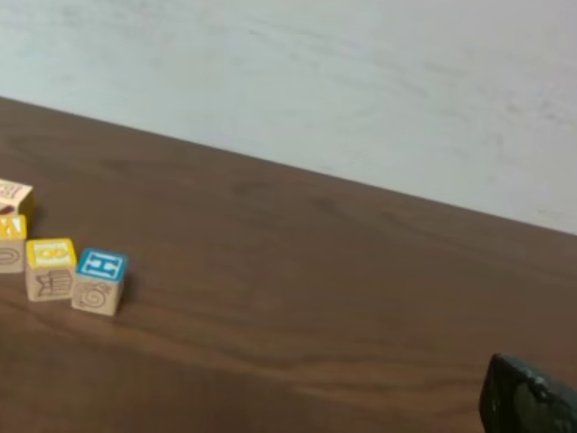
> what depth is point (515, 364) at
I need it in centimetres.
9.2
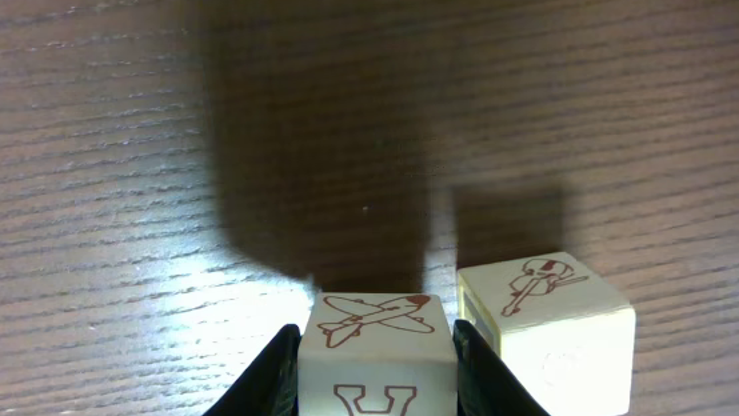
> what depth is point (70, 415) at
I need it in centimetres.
11.6
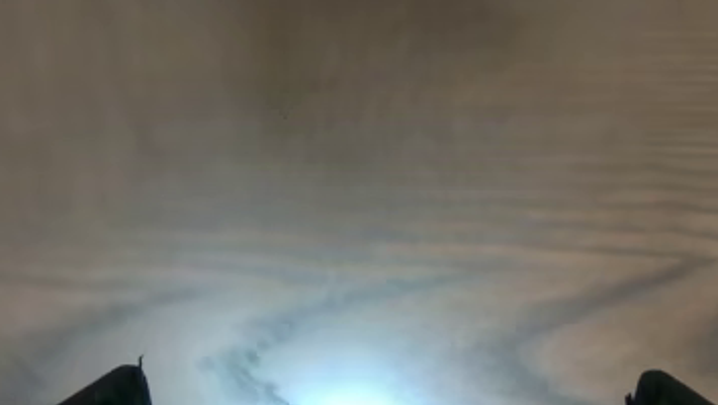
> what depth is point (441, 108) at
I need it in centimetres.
27.4
